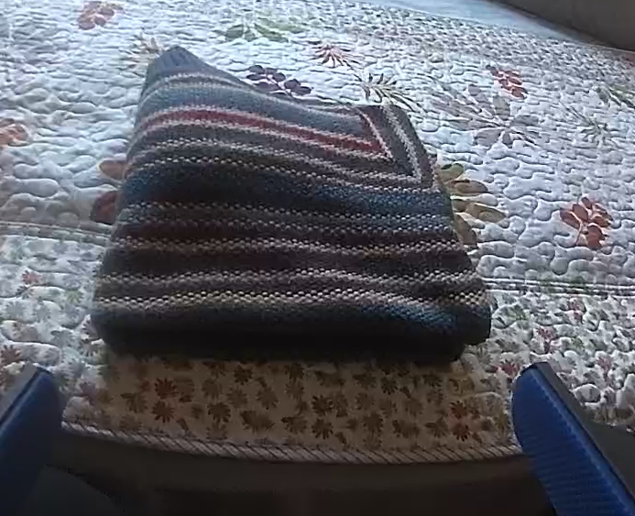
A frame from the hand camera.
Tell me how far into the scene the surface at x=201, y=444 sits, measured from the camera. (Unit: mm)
326mm.

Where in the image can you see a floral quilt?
x=608, y=171

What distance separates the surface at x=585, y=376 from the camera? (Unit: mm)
425mm.

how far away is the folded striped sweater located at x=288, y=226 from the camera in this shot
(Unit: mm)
393mm.

